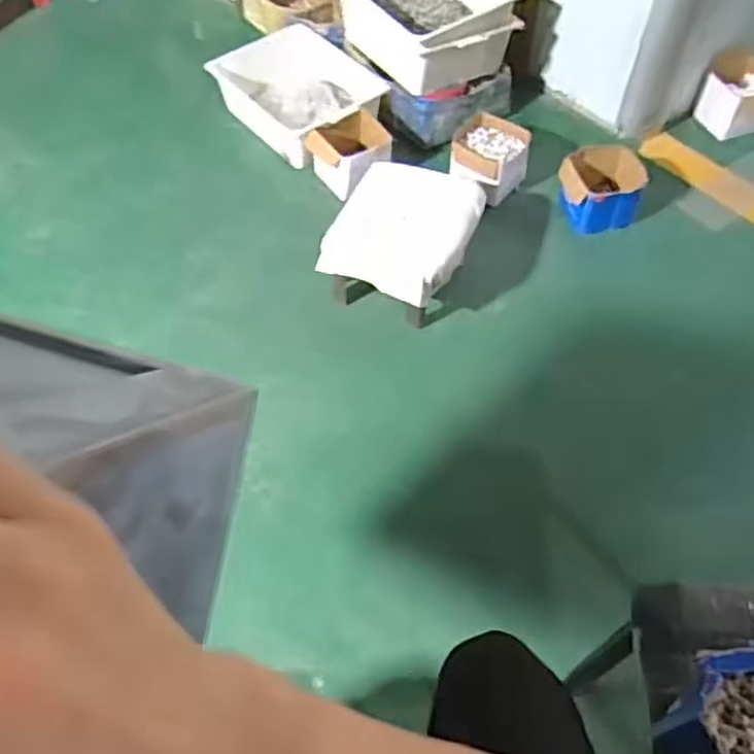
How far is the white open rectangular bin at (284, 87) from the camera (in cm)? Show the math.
Edge pixels: (203, 66), (308, 160)
True span ≈ 33.4 cm
Span in the image = √((308 - 203)² + (160 - 66)²) = 141 px
Focal length ≈ 740 px
Depth = focal length × true span / span in the image = 740 × 33.4 / 141 = 175.3 cm
